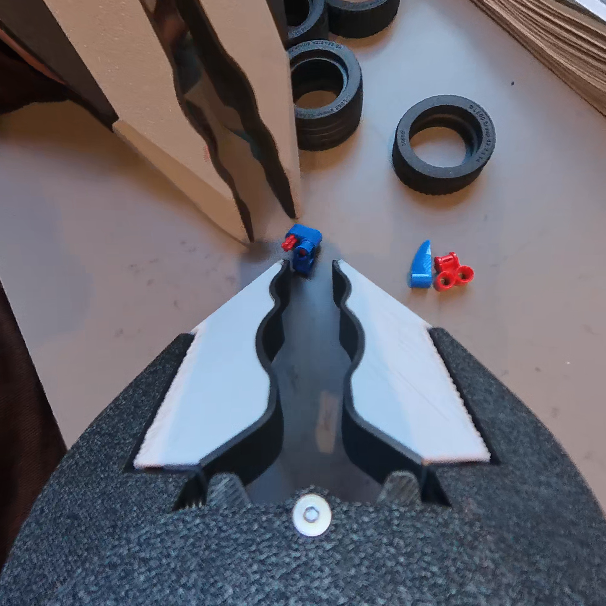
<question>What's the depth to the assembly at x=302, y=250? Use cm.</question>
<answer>~14.9 cm</answer>
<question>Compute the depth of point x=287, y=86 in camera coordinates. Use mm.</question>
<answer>~132 mm</answer>
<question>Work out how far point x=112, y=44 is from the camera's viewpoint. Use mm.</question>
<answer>~105 mm</answer>
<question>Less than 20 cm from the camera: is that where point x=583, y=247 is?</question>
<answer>Yes</answer>
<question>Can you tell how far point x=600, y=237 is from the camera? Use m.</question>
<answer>~0.141 m</answer>
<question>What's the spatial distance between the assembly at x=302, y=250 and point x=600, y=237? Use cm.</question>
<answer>~12.9 cm</answer>
